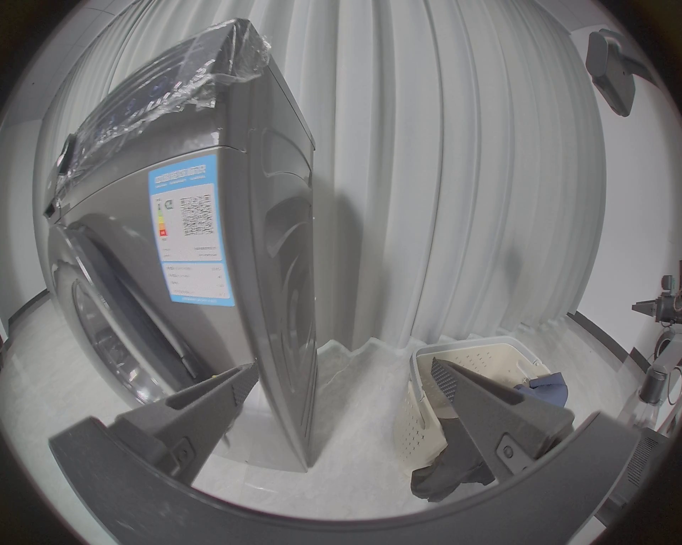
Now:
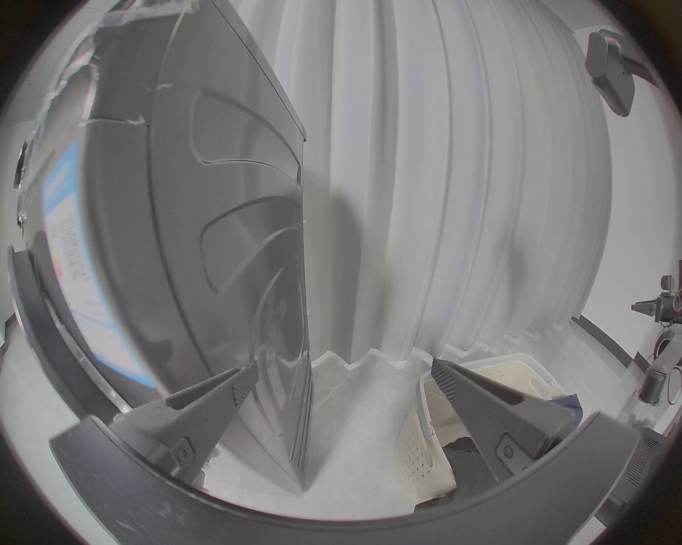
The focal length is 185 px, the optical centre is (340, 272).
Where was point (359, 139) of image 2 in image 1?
[360, 147]
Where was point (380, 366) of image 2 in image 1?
[380, 354]
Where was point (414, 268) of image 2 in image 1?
[409, 261]
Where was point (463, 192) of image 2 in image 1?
[454, 193]
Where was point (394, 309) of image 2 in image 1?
[392, 300]
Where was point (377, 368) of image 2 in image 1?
[376, 355]
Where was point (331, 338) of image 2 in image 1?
[334, 328]
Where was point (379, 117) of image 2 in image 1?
[378, 127]
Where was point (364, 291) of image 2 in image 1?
[365, 282]
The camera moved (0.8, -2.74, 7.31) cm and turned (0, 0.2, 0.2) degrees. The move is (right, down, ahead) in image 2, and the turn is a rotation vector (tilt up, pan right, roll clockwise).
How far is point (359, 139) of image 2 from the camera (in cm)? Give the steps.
In image 1: (360, 147)
Lens distortion: too large to triangulate
Depth ≈ 46.0 cm
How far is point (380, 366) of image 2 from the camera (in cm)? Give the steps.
In image 1: (380, 354)
Lens distortion: too large to triangulate
Depth ≈ 76.7 cm
